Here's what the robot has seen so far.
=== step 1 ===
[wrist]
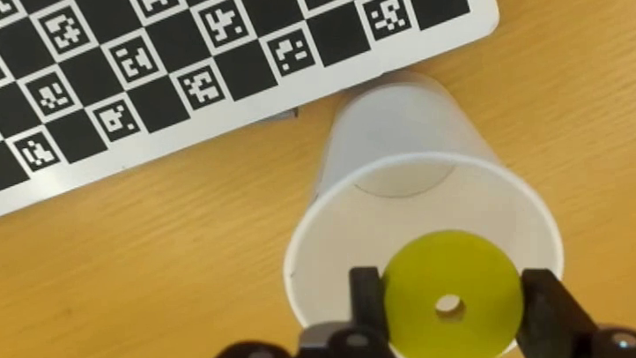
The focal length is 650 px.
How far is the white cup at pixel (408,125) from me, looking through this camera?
20.5cm.
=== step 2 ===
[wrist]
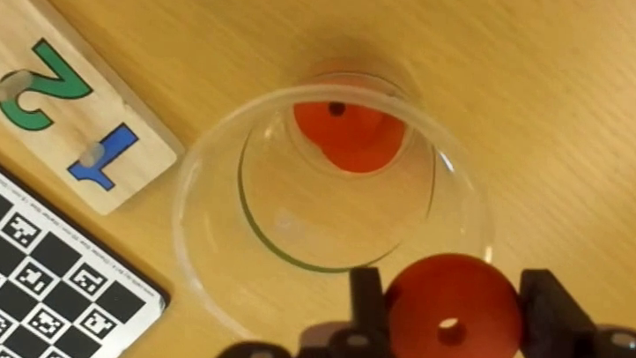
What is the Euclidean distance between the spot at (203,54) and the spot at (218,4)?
2.2cm.
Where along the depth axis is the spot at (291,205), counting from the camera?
30.7cm.
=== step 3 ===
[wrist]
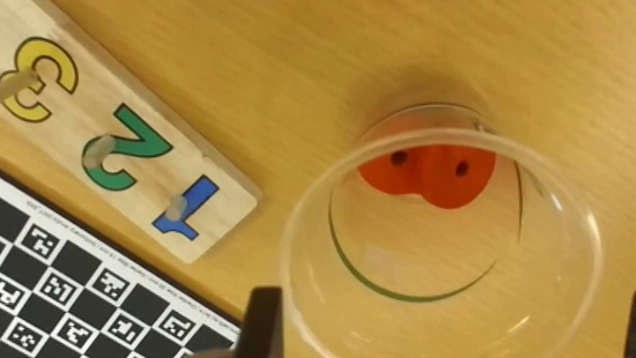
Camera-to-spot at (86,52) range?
27.3cm.
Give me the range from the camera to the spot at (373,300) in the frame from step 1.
14.5cm.
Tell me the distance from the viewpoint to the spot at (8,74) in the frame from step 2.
28.3cm.
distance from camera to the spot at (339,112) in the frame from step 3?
28.2cm.
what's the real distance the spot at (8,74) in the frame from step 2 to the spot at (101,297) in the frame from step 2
12.3cm.
